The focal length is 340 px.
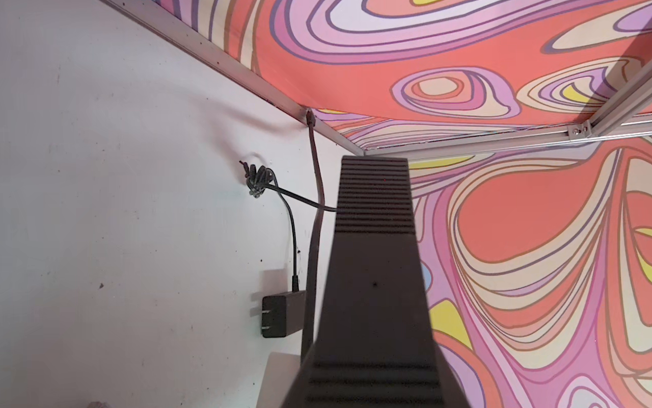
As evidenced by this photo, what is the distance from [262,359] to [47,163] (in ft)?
0.77

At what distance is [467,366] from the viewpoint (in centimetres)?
66.9

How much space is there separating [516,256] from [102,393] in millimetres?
652

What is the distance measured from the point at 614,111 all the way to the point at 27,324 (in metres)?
0.67

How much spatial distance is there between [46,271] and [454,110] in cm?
52.3

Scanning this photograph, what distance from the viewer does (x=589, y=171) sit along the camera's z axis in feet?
1.95

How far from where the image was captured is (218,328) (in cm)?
30.1

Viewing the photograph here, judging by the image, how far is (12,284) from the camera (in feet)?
0.60

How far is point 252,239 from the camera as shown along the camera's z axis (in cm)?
34.6

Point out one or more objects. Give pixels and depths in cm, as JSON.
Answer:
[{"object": "black power adapter", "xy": [283, 315], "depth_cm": 34.9}]

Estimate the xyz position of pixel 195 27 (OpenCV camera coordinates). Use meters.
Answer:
(-0.114, -0.148, 0.310)

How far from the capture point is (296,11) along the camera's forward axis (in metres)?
0.29

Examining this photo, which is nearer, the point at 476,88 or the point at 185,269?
the point at 185,269

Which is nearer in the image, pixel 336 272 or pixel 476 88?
pixel 336 272

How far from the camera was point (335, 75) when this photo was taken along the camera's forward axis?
0.41m

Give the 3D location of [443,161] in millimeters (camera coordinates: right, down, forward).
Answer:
(261, -88, 714)

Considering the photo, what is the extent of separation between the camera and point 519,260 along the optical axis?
0.64 meters
